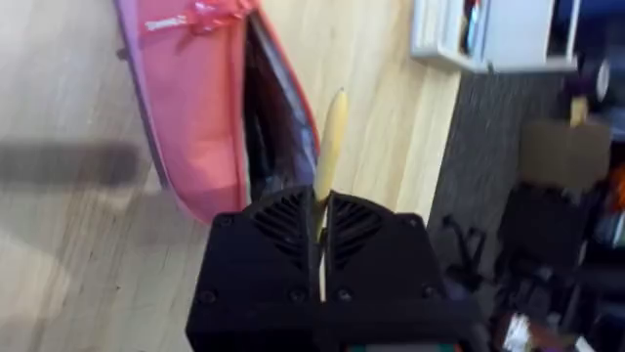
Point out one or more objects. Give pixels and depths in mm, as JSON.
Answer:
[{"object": "yellow-tan pen", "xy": [330, 147], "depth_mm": 182}, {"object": "bag", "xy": [195, 108], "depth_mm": 232}]

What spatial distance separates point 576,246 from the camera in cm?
242.6

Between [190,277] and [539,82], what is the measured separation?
11.272 feet

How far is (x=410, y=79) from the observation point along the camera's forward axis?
47.3 cm

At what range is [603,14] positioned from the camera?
2634mm

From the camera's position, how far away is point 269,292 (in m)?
0.126

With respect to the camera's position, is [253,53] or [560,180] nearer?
[253,53]

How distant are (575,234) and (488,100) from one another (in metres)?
1.105

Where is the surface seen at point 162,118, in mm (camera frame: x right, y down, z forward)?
(-103, -35, 238)

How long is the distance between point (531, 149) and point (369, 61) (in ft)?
9.648

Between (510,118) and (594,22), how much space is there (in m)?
0.998

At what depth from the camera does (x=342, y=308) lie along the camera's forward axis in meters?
0.114

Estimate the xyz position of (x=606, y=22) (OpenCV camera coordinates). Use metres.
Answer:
(2.210, -1.135, 2.717)

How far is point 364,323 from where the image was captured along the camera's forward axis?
0.357ft

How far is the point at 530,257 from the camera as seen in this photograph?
85.42 inches

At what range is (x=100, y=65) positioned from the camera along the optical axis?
0.251 meters

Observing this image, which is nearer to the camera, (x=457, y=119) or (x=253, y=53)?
(x=253, y=53)

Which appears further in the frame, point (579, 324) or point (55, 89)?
point (579, 324)
